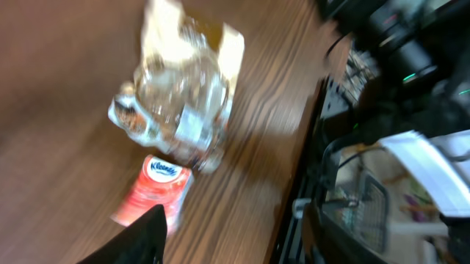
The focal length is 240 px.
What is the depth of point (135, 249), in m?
0.07
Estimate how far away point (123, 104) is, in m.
0.26
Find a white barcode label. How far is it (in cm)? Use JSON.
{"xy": [193, 133], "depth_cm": 27.7}
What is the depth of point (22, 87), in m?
0.24
